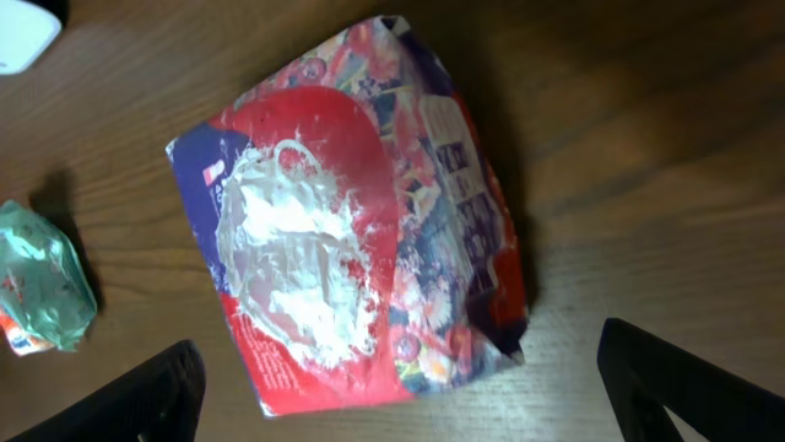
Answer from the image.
<question>Please estimate how far the green pouch lies ahead of the gripper tips along its pointing axis. No need to be exact. Tell me briefly.</question>
<answer>Around 0.16 m to go.</answer>
<question>how much to nudge the hand left or right for the green pouch
No need to be exact. Tell me briefly.</question>
<answer>Roughly 0.25 m left for the green pouch.</answer>
